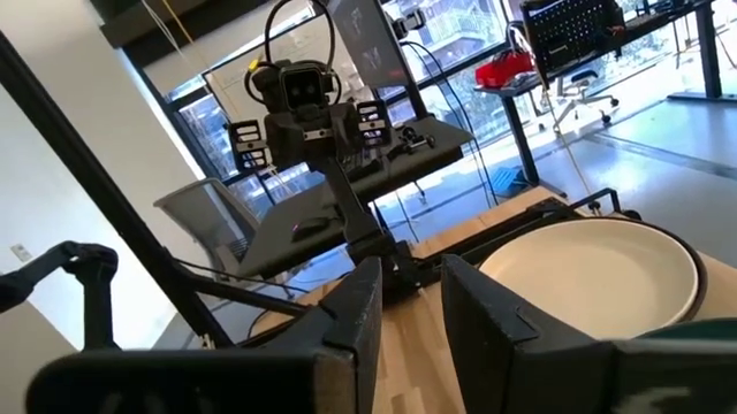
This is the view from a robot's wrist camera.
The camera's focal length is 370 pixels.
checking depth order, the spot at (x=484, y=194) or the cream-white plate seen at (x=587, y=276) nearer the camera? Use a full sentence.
Weighing the spot at (x=484, y=194) against the cream-white plate seen at (x=587, y=276) for camera distance, the nearer is the cream-white plate seen at (x=587, y=276).

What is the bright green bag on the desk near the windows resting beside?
The bag-like item on that desk is red, not bright green, and it rests beside a dark monitor or panel.

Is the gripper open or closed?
The gripper is open, with a gap between its two black fingers.

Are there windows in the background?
Yes, there are large windows in the background.

